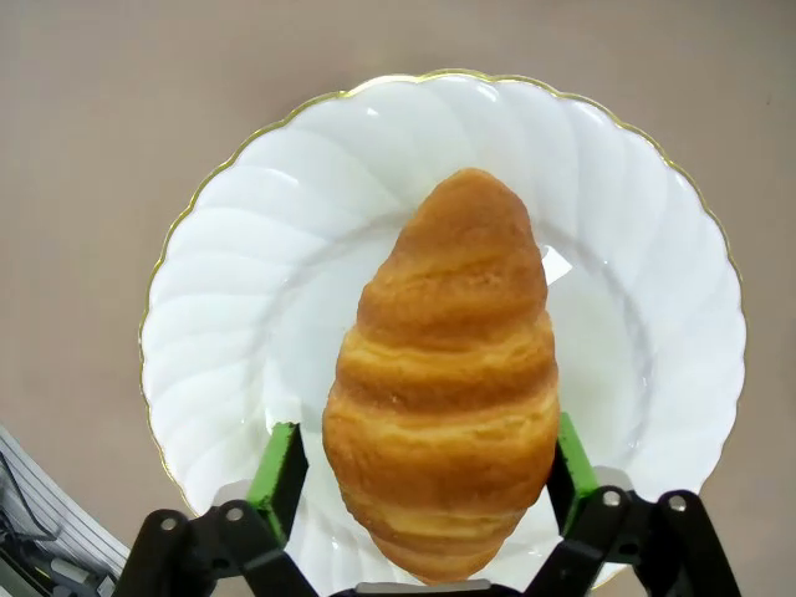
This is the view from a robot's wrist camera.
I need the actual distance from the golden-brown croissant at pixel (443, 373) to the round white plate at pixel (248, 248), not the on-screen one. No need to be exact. 7 centimetres.
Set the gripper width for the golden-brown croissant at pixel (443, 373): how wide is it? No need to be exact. 6 centimetres.
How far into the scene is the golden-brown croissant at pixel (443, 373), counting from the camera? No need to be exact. 10 centimetres.
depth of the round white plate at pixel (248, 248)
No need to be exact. 13 centimetres.
